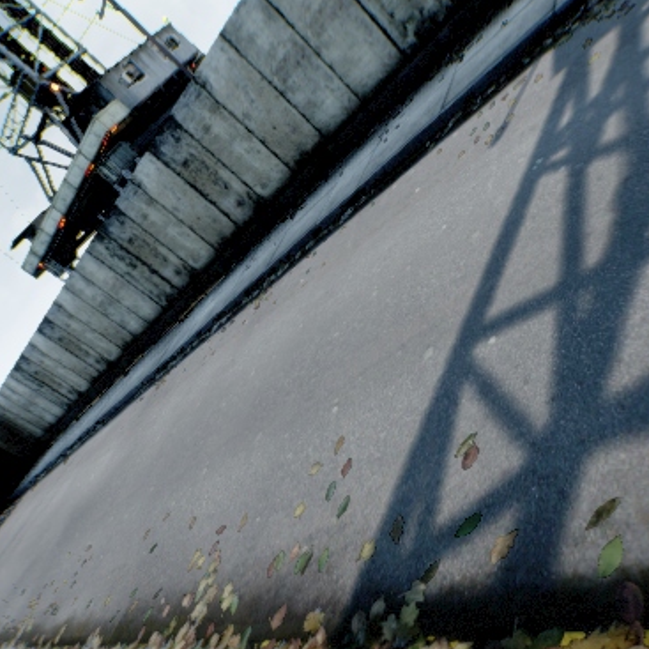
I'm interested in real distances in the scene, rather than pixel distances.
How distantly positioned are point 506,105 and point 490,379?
4.66 metres

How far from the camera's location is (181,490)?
7.24 m

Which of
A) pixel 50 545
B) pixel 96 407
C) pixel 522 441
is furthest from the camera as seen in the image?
pixel 96 407

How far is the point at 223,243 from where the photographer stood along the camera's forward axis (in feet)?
51.8

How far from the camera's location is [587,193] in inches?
165

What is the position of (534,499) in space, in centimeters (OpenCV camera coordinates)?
(103, 86, 267)

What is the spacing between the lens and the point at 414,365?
4.53 meters

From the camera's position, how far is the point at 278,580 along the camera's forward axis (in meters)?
3.98

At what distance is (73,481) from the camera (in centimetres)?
1557

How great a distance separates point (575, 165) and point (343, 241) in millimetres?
4684

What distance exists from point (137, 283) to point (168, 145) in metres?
5.43

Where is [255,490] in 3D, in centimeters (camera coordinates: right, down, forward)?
(-67, 163, 537)

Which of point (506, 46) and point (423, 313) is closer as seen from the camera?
point (423, 313)

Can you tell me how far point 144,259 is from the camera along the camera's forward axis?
678 inches

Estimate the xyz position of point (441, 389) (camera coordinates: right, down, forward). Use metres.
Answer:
(0.83, 0.48, 3.98)

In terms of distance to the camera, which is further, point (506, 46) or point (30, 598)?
point (30, 598)

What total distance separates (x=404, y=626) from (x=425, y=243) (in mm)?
4205

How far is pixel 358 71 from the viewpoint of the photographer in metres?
11.5

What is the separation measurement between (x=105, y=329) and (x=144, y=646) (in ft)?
55.2

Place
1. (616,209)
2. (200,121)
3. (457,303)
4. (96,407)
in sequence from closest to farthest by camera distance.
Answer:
(616,209)
(457,303)
(200,121)
(96,407)

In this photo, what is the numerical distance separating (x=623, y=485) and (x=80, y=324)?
20.9 meters

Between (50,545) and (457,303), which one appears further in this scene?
(50,545)

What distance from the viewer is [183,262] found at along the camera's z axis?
16793 mm
